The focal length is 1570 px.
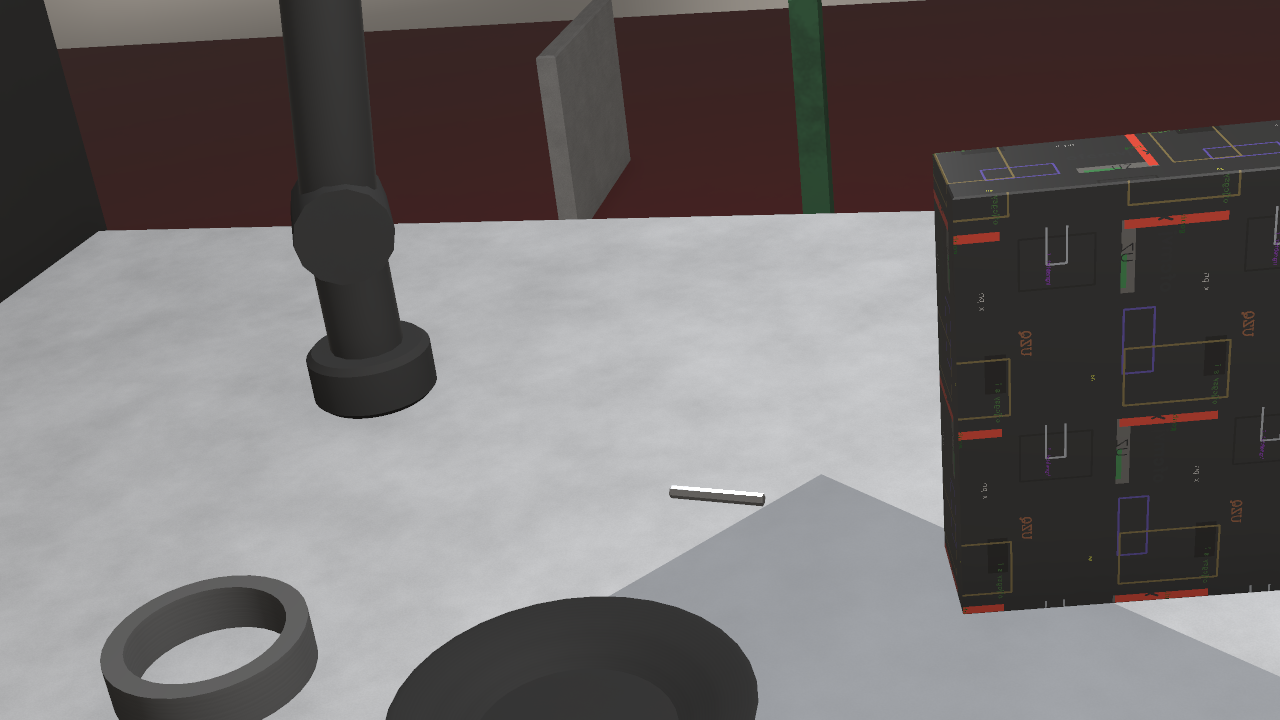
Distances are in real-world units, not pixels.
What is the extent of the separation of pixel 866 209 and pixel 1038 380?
8.899 feet

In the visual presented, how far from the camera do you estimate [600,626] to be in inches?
28.47

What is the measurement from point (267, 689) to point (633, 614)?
0.169m

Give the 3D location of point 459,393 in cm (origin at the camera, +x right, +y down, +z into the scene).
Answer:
(-11.4, 2.1, 99.3)

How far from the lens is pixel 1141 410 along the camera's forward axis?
0.674m

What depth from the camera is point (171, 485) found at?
0.926 metres

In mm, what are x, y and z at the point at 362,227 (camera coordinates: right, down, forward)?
(-164, -78, 927)

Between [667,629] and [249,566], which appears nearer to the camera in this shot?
[667,629]

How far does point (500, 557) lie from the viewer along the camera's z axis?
81.5cm

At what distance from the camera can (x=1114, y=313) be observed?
65.4 cm

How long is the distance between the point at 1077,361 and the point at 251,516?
1.530 feet

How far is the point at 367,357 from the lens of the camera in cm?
97.2

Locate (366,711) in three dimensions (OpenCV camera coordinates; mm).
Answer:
(-124, 159, 712)

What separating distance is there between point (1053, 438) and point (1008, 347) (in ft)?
0.162

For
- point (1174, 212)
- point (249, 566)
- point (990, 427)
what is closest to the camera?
point (1174, 212)

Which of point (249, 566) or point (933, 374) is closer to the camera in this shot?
point (249, 566)

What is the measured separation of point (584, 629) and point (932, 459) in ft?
0.780

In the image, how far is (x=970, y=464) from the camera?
2.255 ft

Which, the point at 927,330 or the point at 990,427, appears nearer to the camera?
the point at 990,427

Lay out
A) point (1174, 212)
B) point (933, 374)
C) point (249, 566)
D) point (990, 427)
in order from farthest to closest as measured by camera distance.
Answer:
point (933, 374) > point (249, 566) > point (990, 427) > point (1174, 212)

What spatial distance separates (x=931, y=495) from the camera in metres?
0.823

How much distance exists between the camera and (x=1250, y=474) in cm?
68.6

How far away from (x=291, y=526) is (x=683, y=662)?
27.6 cm
